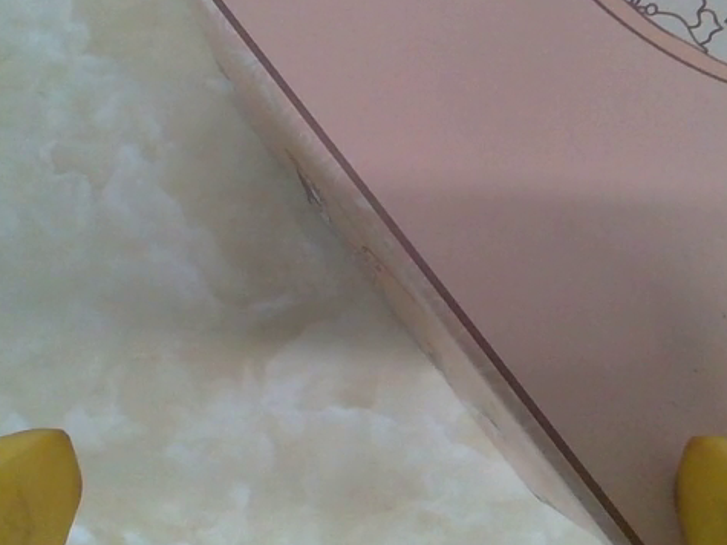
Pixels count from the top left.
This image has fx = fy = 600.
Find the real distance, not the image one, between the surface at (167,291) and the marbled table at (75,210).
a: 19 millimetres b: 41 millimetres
b: 41 millimetres
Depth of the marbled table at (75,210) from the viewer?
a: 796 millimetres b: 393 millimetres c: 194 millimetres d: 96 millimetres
c: 194 millimetres
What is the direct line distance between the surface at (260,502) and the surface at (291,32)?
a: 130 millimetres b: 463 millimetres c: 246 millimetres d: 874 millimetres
a: 130 millimetres
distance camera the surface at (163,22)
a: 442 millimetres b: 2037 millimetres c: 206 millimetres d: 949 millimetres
c: 206 millimetres
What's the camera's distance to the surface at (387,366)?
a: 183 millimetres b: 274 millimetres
a: 183 millimetres
